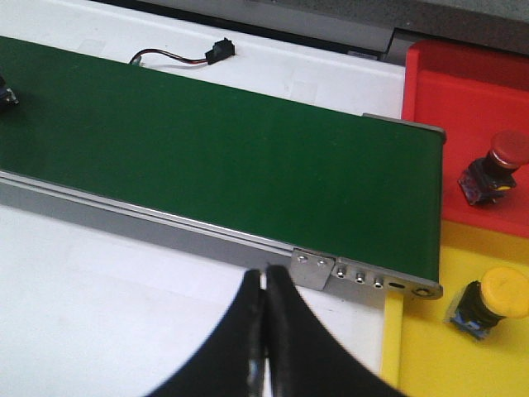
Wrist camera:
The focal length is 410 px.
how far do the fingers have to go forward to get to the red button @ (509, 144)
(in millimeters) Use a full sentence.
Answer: The along-axis distance from the fingertips to the red button @ (509, 144) works out to 257 mm.
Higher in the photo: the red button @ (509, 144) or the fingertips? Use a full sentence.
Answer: In the photo, the red button @ (509, 144) appears higher than the fingertips.
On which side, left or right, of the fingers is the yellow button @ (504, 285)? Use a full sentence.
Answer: Relative to my fingers, the yellow button @ (504, 285) is on my right.
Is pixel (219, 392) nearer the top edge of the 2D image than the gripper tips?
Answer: No.
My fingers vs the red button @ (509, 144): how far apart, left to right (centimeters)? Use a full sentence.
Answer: The TCP must translate sideways to align with the red button @ (509, 144), by 21.4 cm to the right.
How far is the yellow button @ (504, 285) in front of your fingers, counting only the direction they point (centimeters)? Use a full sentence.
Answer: Looking down the gripper's axis, the fingertips are behind the yellow button @ (504, 285) by 15.6 cm.
